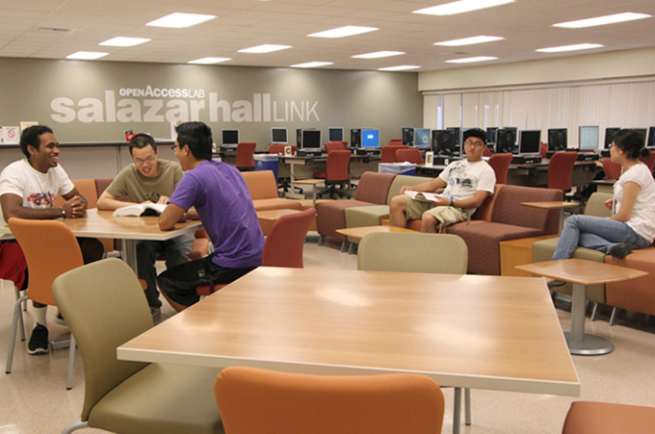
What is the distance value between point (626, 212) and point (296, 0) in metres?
4.51

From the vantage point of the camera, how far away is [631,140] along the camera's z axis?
375 cm

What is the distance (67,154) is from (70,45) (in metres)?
4.76

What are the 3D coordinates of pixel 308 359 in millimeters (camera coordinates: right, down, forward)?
(-44, 331, 1330)

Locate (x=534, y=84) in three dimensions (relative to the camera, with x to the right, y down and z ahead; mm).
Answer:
(4901, -3153, 13594)

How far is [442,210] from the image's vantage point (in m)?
4.97

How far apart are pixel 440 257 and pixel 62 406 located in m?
1.88

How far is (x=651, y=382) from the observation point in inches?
114

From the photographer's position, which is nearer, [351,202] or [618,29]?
[351,202]

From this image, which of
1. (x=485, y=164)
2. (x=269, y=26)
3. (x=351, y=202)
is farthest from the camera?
(x=269, y=26)

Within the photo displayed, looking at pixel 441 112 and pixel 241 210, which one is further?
pixel 441 112

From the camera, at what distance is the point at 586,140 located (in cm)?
1081

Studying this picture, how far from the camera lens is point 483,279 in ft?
6.75

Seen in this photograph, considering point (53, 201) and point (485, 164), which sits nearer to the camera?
point (53, 201)

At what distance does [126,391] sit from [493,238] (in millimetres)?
3362

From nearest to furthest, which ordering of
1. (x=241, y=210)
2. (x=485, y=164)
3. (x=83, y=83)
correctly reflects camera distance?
(x=241, y=210)
(x=485, y=164)
(x=83, y=83)

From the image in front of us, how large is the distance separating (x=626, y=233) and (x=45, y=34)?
8.47 meters

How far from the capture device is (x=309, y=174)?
11094mm

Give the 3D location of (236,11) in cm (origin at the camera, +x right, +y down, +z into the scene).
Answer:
(-116, -262, 727)

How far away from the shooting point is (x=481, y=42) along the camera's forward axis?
10375mm

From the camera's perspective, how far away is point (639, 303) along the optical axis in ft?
11.6

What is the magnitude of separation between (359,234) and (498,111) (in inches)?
435

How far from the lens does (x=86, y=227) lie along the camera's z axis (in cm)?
313
